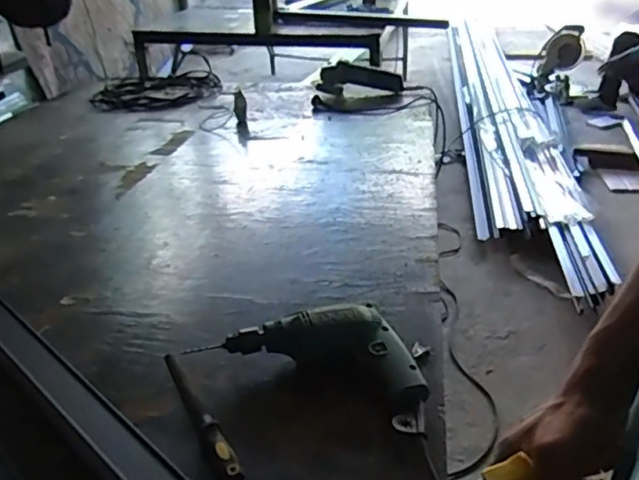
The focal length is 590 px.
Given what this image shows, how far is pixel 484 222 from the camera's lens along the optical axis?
2616 mm

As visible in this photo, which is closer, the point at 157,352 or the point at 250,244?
the point at 157,352

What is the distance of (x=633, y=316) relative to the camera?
0.406 m

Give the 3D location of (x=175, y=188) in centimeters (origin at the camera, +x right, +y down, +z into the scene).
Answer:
(-29.8, -10.7, 123.0)

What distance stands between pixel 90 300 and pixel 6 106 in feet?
6.574

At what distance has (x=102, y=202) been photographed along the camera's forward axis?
1181mm

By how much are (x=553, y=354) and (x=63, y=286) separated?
4.956 feet

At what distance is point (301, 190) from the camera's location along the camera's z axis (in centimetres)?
118.1

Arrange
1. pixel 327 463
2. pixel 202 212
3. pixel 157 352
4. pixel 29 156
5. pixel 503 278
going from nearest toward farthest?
1. pixel 327 463
2. pixel 157 352
3. pixel 202 212
4. pixel 29 156
5. pixel 503 278

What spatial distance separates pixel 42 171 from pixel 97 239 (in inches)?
16.49

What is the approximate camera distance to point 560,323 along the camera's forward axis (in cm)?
198.8

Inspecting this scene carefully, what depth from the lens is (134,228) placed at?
1.073m

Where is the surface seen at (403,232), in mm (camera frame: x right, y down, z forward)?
(144, -12, 997)

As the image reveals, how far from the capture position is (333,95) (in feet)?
5.994

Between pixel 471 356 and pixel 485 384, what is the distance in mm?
141

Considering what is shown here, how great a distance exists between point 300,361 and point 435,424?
0.166 metres

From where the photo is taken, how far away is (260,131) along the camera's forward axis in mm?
1589

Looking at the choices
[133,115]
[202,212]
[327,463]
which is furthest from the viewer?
[133,115]

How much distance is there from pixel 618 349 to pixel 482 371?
59.48 inches

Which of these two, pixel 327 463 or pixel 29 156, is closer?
pixel 327 463

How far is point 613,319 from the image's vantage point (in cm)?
41.5

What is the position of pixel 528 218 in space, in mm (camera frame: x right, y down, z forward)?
(910, -96, 2526)

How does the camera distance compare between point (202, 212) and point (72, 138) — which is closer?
point (202, 212)
